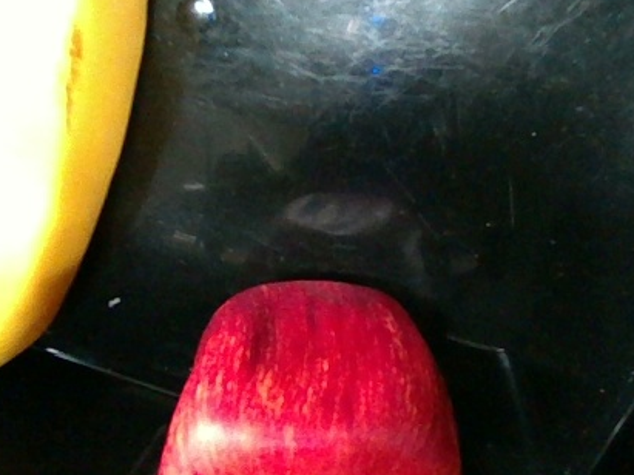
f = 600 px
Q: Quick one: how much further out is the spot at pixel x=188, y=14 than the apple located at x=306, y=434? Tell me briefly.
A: Roughly 0.035 m farther from the camera.
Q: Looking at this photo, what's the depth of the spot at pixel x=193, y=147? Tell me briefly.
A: 0.148 m from the camera.
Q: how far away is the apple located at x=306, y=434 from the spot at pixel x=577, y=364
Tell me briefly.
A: Roughly 0.092 m in a straight line.
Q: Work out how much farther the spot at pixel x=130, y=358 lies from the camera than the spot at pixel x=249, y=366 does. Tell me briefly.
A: 0.063 m more distance.
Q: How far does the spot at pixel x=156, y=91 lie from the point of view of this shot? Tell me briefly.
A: Looks like 0.144 m.
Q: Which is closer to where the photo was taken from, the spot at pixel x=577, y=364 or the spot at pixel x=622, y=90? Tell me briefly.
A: The spot at pixel x=622, y=90 is nearer.
